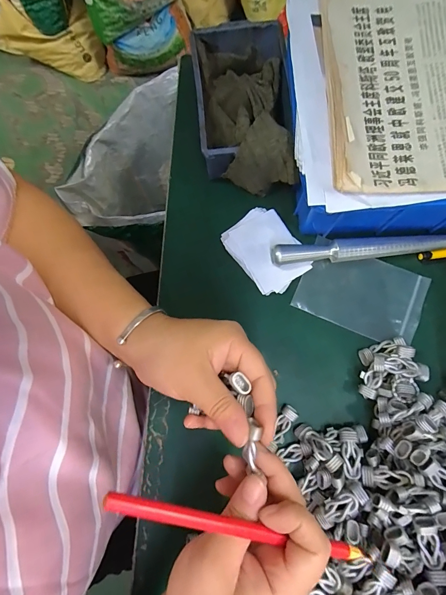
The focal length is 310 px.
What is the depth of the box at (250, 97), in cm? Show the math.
Edges: (239, 21), (257, 195)
Physical size ≈ 18.0 cm
Size in pixels = √((257 − 239)² + (195 − 21)²) = 175 px
Distance = focal length × physical size / size in pixels = 310 × 18.0 / 175 = 31.9 cm
